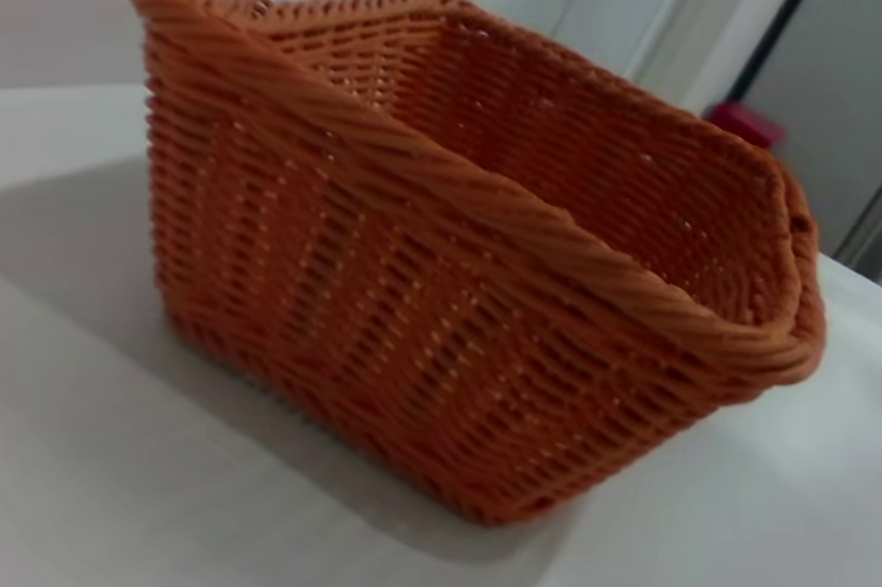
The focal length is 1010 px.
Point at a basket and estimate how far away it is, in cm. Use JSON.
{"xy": [485, 270], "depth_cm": 24.5}
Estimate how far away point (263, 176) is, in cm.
26.8
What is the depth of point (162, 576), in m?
0.233
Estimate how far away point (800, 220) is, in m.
0.398
